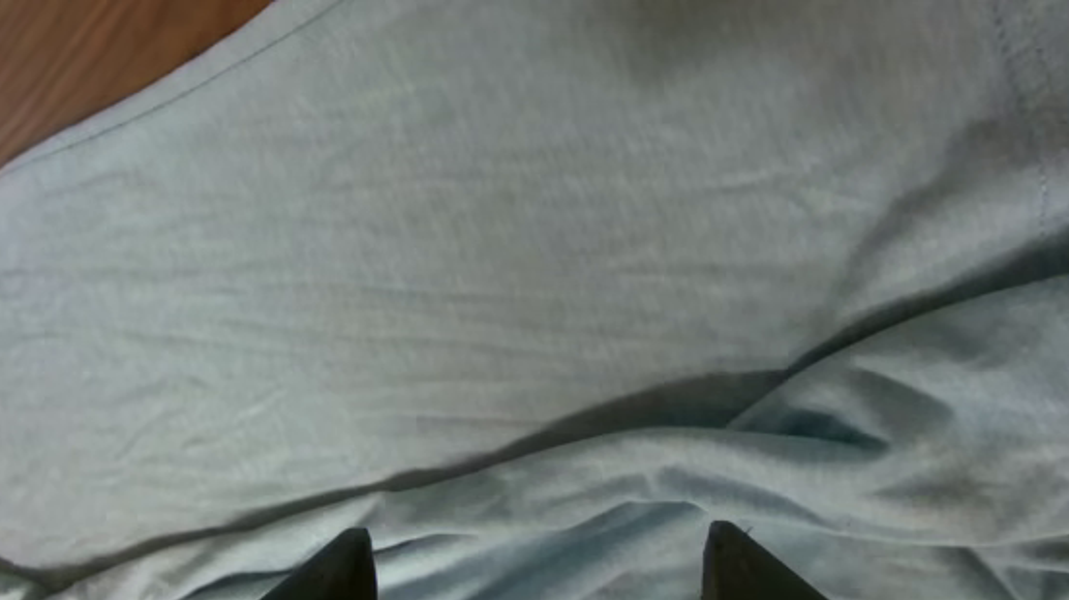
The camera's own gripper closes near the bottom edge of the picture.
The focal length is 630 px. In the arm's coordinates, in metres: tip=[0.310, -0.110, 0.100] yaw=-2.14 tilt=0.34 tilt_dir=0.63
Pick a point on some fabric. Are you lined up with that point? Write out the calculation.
Fabric: at (525, 283)
Going straight down, the gripper lands at: (651, 352)
Gap right in the image ≈ -0.042 m
Gap up in the image ≈ 0.019 m
Image right, in the arm's axes = (cos(yaw), sin(yaw)) = (cos(-2.14), sin(-2.14)) = (-0.539, -0.842)
Image up, in the arm's axes = (-sin(yaw), cos(yaw)) = (0.842, -0.539)
Move = gap right × image right + gap up × image up = -0.042 × (-0.539, -0.842) + 0.019 × (0.842, -0.539) = (0.039, 0.025) m
Goal = tip + move = (0.310, -0.110) + (0.039, 0.025) = (0.349, -0.085) m
Distance to move = √(0.039² + 0.025²) = 0.046 m
Lined up (within 0.02 m)? 0.046 ≥ 0.02, so no
